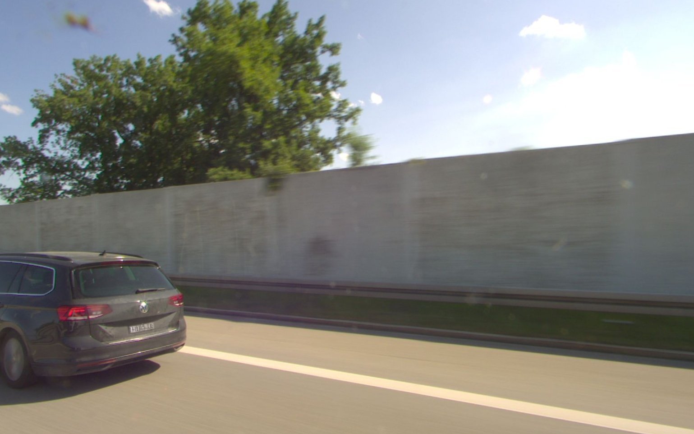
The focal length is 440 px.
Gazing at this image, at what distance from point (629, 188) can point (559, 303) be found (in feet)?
9.46

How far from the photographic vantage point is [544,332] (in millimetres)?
7045

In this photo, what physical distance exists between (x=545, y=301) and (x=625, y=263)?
2318mm

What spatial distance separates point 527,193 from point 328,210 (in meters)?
4.57

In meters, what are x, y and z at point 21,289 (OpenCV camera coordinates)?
(-3.73, 0.79, 4.80)

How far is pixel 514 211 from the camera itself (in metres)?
9.34

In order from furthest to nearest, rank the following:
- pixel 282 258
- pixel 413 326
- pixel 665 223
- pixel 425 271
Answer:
pixel 282 258 → pixel 425 271 → pixel 665 223 → pixel 413 326

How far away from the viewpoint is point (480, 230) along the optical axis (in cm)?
962

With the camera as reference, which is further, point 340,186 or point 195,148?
point 195,148

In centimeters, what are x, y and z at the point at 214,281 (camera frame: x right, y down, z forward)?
(-320, 150, 1043)

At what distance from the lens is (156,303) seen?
3.67m

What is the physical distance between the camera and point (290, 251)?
1178cm

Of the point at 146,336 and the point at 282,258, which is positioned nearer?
the point at 146,336

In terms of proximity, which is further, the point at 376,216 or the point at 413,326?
the point at 376,216

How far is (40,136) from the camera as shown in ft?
133

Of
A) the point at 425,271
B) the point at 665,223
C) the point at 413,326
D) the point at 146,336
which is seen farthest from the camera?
the point at 425,271

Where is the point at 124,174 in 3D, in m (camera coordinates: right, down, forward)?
(-26.27, -4.81, 51.03)

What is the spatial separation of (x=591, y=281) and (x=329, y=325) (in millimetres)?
5065

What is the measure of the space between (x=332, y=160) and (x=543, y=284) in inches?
1395

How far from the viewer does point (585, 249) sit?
878 centimetres

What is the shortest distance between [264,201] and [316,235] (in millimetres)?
1935

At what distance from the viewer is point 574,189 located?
29.1 ft

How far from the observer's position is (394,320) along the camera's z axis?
319 inches
